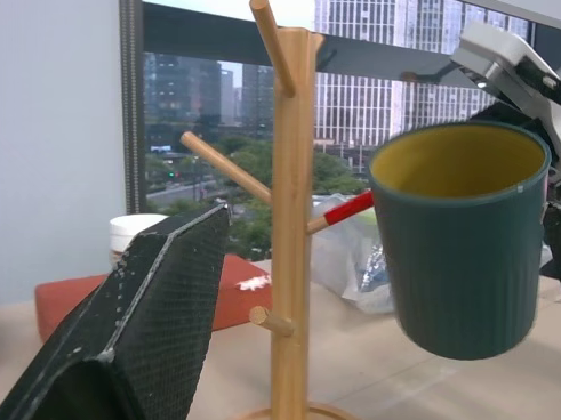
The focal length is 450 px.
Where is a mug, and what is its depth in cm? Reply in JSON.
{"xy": [462, 277], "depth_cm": 20.2}
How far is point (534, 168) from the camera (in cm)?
21.1
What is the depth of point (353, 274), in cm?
55.1
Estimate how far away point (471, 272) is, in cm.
20.0
